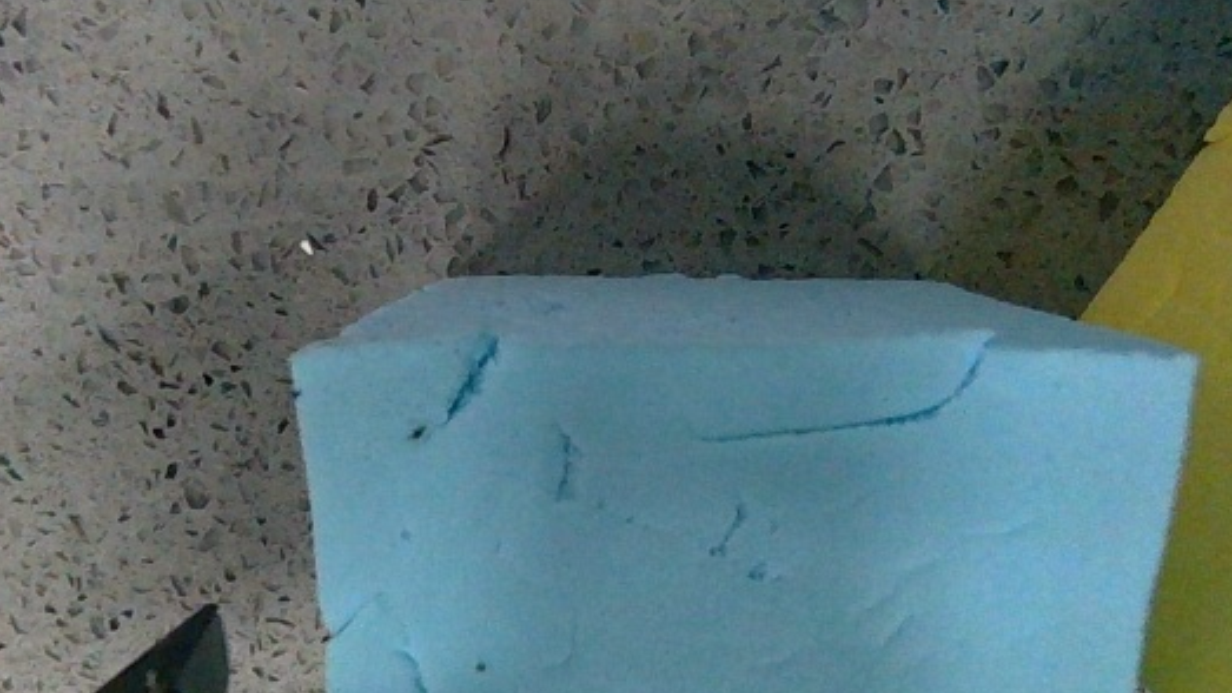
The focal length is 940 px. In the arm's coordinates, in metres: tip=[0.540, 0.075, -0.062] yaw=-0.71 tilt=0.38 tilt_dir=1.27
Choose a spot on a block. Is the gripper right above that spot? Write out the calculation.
Block: pixel (743, 644)
Spot straight below the gripper: (569, 627)
Offset right in the picture ≈ 0.014 m
Offset up in the picture ≈ 0.012 m
Picture right, in the arm's axes = (cos(yaw), sin(yaw)) = (cos(-0.71), sin(-0.71)) = (0.758, -0.652)
Picture up, in the arm's axes = (-sin(yaw), cos(yaw)) = (0.652, 0.758)
Move = offset right × picture right + offset up × picture up = 0.014 × (0.758, -0.652) + 0.012 × (0.652, 0.758) = (0.018, 0.000) m
Goal = tip + move = (0.540, 0.075) + (0.018, 0.000) = (0.558, 0.075) m
Length of the move = √(0.018² + 0.000²) = 0.018 m
Lined up (within 0.02 m)? 0.018 < 0.02, so yes
